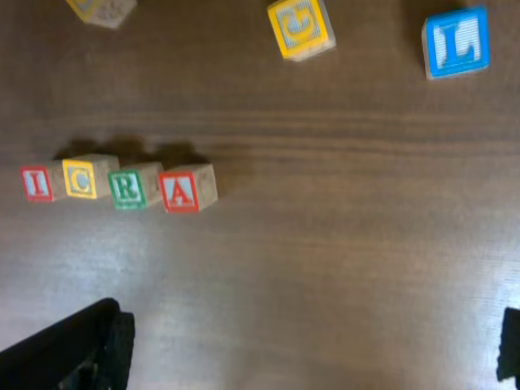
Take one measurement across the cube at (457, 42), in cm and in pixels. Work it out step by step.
Actual span ≈ 3.3 cm
Opposite edges: (424, 46), (488, 39)
Span in the image = √((488 − 424)² + (46 − 39)²) = 64 px
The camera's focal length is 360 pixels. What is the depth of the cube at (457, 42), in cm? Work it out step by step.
Distance = focal length × actual span / span in the image = 360 × 3.3 / 64 = 18.6 cm
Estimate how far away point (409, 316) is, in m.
0.278
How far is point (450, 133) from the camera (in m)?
0.237
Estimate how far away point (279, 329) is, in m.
0.313
